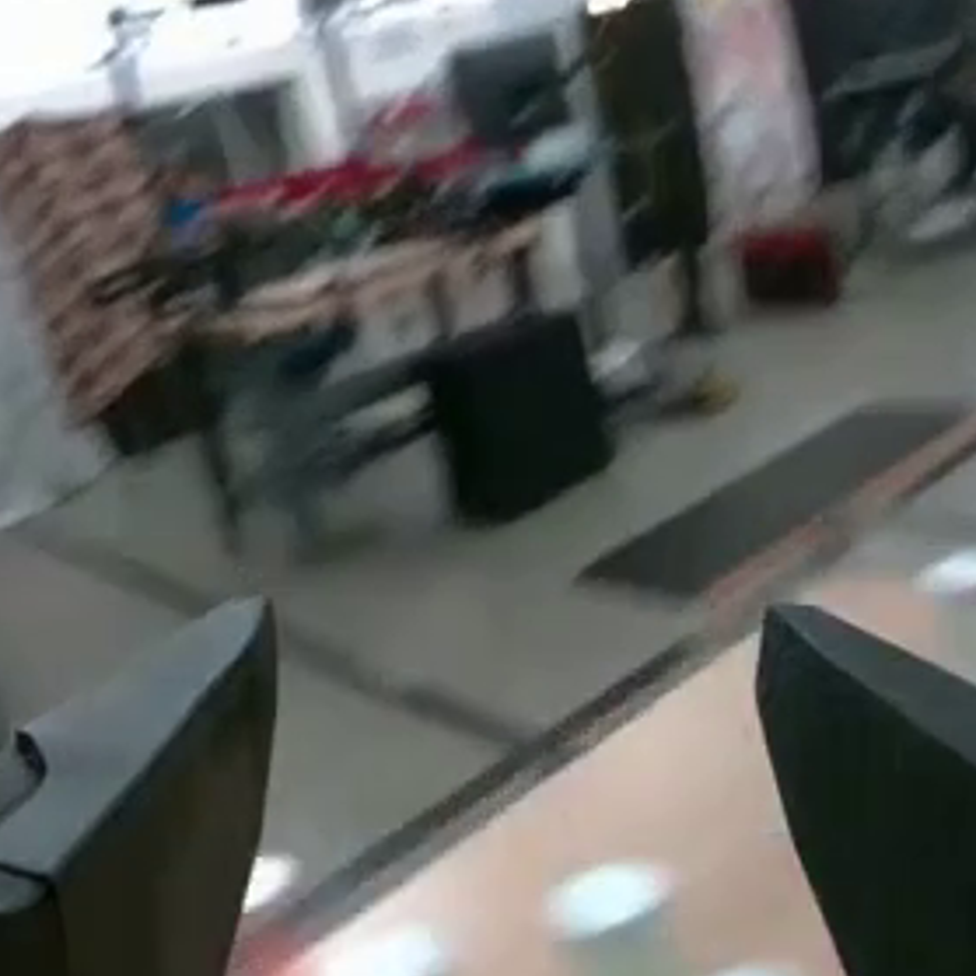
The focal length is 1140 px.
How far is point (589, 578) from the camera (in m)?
2.898
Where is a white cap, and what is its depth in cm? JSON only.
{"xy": [613, 893], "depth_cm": 27.9}
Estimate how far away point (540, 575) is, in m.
3.002
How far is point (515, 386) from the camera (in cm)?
342.1
